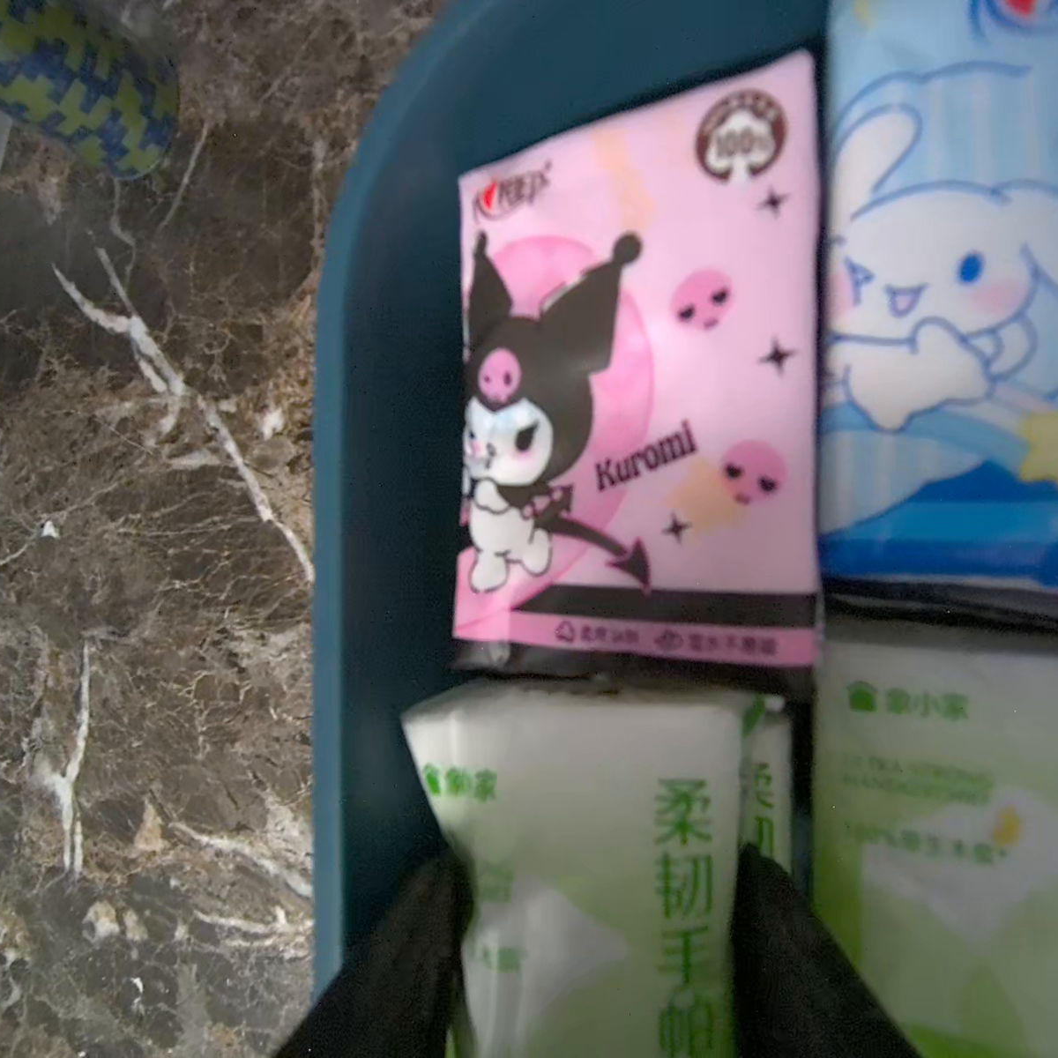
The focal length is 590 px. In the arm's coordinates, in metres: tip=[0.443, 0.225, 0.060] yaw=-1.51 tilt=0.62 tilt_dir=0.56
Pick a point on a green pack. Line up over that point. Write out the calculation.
Green pack: at (592, 778)
Spot straight below the gripper: (591, 882)
Error right in the picture ≈ 0.007 m
Error up in the picture ≈ 0.022 m
Picture right, in the arm's axes = (cos(yaw), sin(yaw)) = (cos(-1.51), sin(-1.51)) = (0.061, -0.998)
Picture up, in the arm's axes = (-sin(yaw), cos(yaw)) = (0.998, 0.061)
Move = error right × picture right + error up × picture up = 0.007 × (0.061, -0.998) + 0.022 × (0.998, 0.061) = (0.022, -0.006) m
Target = tip + move = (0.443, 0.225) + (0.022, -0.006) = (0.465, 0.219) m
Length of the move = √(0.022² + (-0.006)²) = 0.023 m
Already lined up (within 0.02 m)? 0.023 ≥ 0.02, so no
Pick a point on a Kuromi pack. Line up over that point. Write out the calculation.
Kuromi pack: at (634, 367)
Spot straight below the gripper: (591, 882)
Error right in the picture ≈ 0.011 m
Error up in the picture ≈ 0.072 m
Picture right, in the arm's axes = (cos(yaw), sin(yaw)) = (cos(-1.51), sin(-1.51)) = (0.061, -0.998)
Picture up, in the arm's axes = (-sin(yaw), cos(yaw)) = (0.998, 0.061)
Move = error right × picture right + error up × picture up = 0.011 × (0.061, -0.998) + 0.072 × (0.998, 0.061) = (0.073, -0.007) m
Target = tip + move = (0.443, 0.225) + (0.073, -0.007) = (0.516, 0.218) m
Length of the move = √(0.073² + (-0.007)²) = 0.073 m
Already lined up (within 0.02 m)? 0.073 ≥ 0.02, so no
